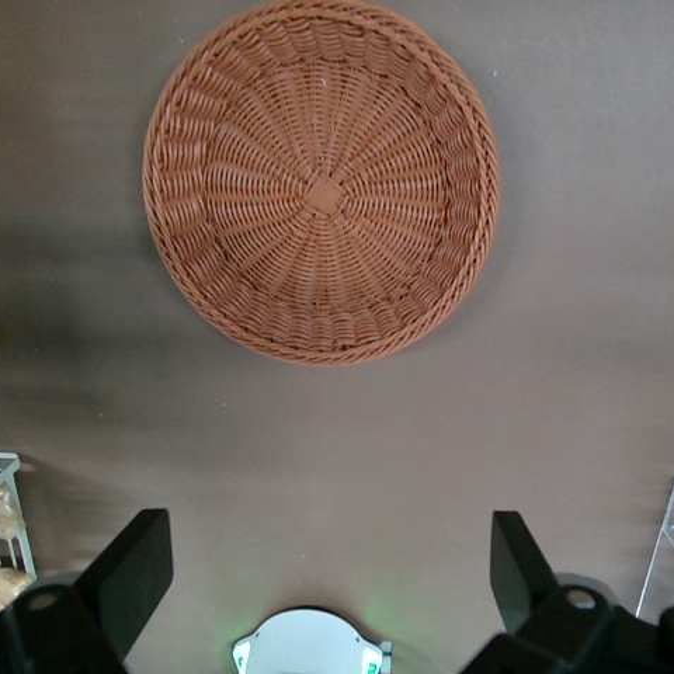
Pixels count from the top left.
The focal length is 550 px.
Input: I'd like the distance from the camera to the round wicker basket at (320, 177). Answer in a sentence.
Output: It's 48.2 centimeters away.
